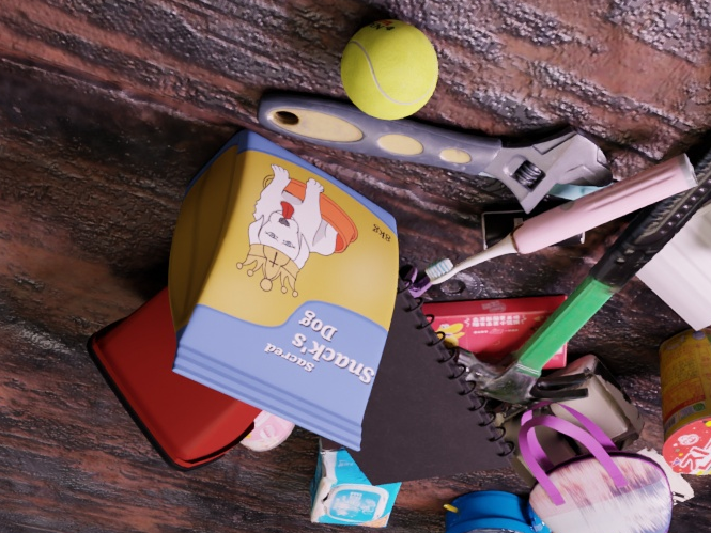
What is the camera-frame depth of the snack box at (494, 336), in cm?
91.5
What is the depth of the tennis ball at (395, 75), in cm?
65.7
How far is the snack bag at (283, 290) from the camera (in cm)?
72.5
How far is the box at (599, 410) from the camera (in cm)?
100.6
